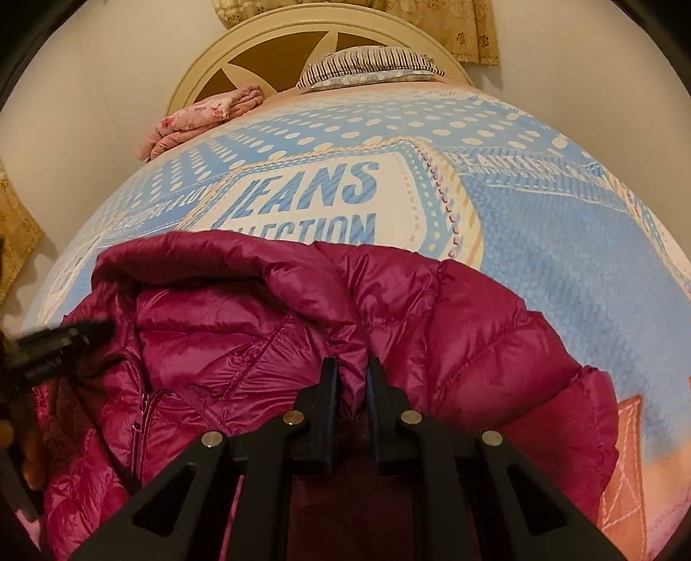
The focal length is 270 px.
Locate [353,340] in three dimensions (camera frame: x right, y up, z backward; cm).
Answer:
(0.3, -1.9, -11.4)

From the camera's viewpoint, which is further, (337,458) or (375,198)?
(375,198)

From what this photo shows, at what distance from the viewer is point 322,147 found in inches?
13.30

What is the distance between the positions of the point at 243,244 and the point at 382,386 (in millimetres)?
96

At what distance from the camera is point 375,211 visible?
209 millimetres

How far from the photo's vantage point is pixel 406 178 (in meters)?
0.235

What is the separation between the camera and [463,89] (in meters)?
0.598

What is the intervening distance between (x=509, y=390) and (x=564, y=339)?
7.1 centimetres

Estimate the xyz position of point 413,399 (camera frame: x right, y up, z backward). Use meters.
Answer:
(0.026, -0.041, -0.098)

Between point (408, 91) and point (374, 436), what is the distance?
0.859 meters

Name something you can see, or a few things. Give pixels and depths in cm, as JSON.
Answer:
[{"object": "zipper", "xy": [142, 410], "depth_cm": 11.5}]

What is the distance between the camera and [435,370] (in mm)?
101

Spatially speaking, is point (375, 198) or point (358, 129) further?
point (358, 129)

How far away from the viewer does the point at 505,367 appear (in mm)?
88

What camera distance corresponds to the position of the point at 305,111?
56.4 centimetres

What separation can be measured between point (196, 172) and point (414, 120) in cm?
41.7

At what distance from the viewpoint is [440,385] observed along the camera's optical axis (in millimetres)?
96

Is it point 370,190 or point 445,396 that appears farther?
point 370,190
